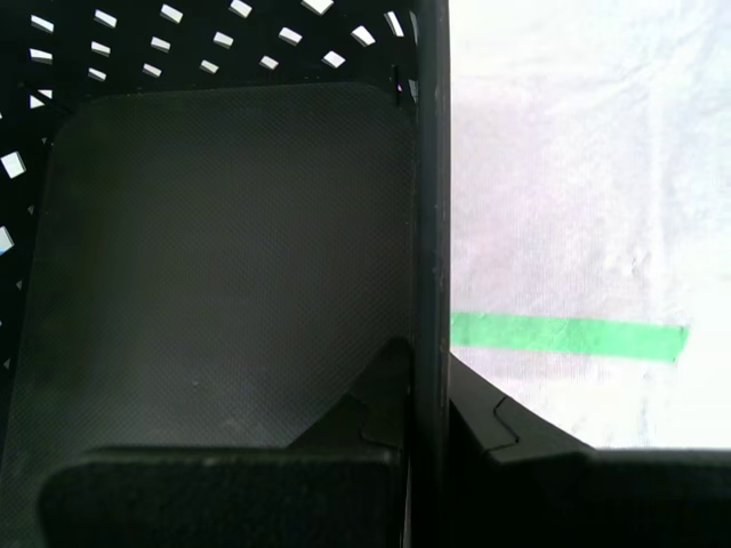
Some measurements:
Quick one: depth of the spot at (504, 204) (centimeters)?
26.0 centimetres.
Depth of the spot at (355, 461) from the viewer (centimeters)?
3.4 centimetres.
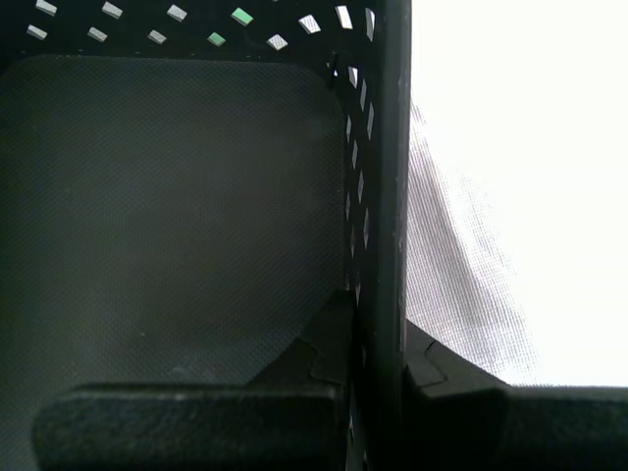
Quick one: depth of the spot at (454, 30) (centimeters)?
13.9 centimetres.
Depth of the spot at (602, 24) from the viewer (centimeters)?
14.4 centimetres.
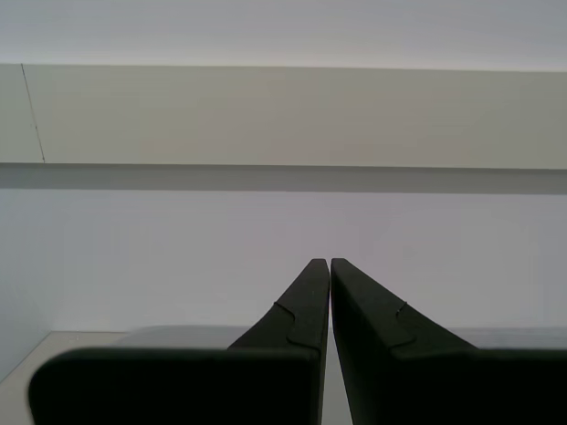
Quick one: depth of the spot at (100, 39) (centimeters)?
44.5 centimetres.
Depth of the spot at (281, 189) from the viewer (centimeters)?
53.9 centimetres.
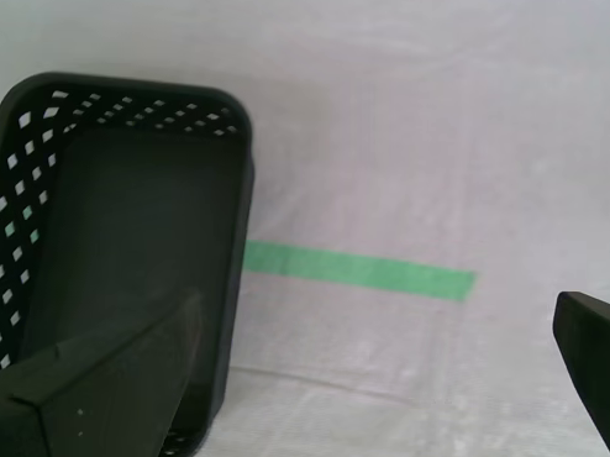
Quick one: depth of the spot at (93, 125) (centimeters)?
31.3 centimetres.
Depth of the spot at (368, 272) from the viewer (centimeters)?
29.7 centimetres.
